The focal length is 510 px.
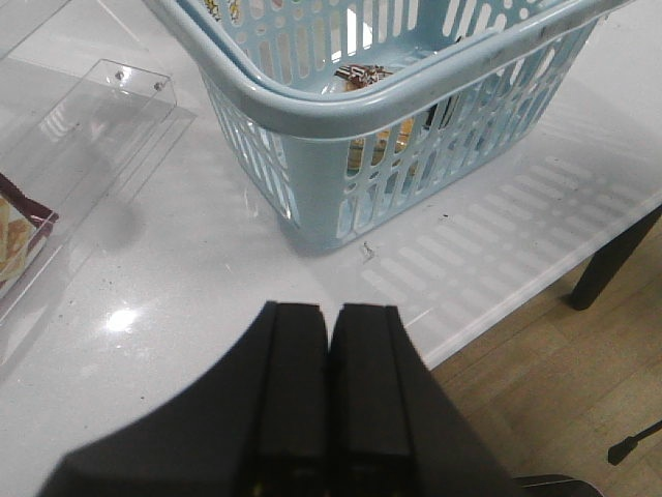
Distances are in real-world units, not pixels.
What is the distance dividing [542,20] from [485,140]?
143 mm

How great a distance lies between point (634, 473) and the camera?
103.3 centimetres

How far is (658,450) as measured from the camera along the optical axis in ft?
3.466

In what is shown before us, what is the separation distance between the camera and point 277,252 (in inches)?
16.29

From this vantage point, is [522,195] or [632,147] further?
[632,147]

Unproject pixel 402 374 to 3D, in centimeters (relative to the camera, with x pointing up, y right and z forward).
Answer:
(-2.6, 1.2, 8.8)

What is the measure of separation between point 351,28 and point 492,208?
221mm

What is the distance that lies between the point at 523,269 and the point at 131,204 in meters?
0.332

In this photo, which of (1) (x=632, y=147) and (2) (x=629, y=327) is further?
(2) (x=629, y=327)

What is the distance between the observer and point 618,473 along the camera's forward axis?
1034mm

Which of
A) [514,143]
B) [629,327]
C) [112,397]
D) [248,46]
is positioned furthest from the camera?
[629,327]

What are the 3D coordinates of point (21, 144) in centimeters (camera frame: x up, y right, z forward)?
(7.6, -29.2, 48.1)

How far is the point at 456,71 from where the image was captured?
0.874 feet

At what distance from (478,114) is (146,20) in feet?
1.388

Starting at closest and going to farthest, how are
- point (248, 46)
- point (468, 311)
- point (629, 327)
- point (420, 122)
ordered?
point (420, 122) < point (468, 311) < point (248, 46) < point (629, 327)

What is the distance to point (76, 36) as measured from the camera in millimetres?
575

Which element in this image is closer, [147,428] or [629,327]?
[147,428]

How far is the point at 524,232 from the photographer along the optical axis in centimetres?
42.5

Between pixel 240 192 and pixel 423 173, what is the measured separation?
160 mm

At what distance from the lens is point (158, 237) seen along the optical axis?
0.422 m

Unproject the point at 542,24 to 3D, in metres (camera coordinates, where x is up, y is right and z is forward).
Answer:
(0.110, 0.115, 0.280)

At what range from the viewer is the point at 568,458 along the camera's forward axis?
105.2 cm
